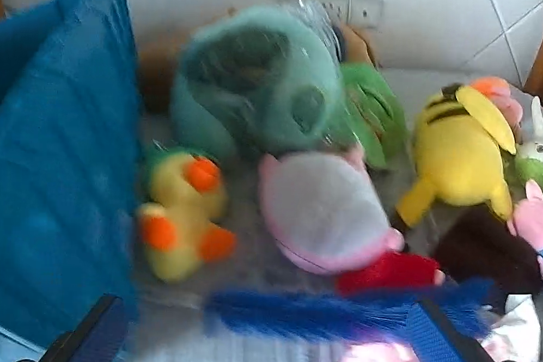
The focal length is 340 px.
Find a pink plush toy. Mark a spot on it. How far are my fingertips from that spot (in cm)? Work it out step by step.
Where the fingertips would meet: pixel (263, 289), depth ~ 13.1 cm
Pink plush toy: pixel (323, 213), depth ~ 36.8 cm
Ahead = object depth - fingertip depth = 36.8 - 13.1 = 23.7 cm
Right of the fingertips ~ 6.6 cm
Down from the fingertips ~ -2.2 cm
Straight-line distance = sqrt(ahead**2 + right**2 + down**2) = sqrt(23.7**2 + 6.6**2 + (-2.2)**2) = 24.7 cm
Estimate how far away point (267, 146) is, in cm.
44.7
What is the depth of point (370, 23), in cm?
71.1
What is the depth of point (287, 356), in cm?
36.8
